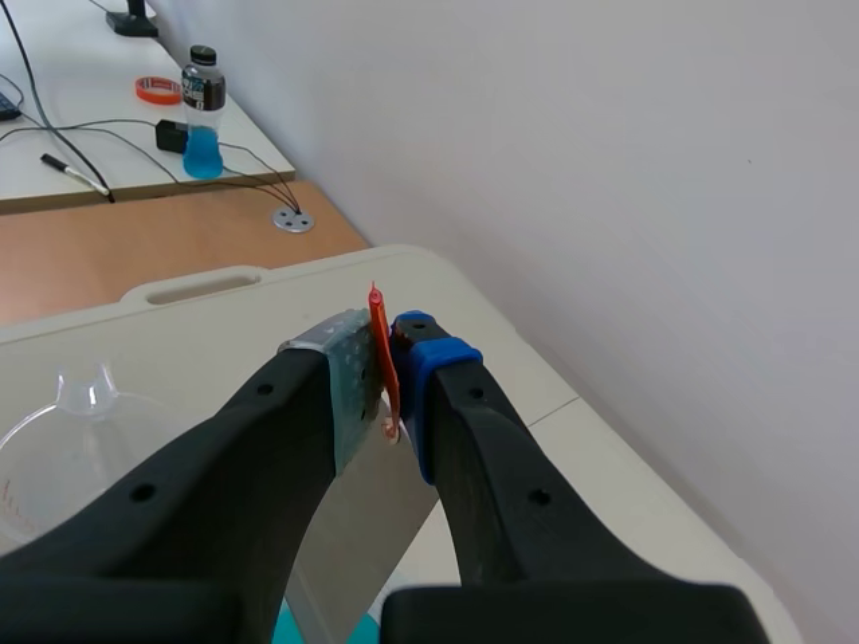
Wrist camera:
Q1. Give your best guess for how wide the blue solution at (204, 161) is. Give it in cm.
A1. about 6.1 centimetres

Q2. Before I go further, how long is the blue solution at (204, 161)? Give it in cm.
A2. about 9.3 centimetres

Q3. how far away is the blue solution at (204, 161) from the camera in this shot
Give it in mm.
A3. about 960 millimetres

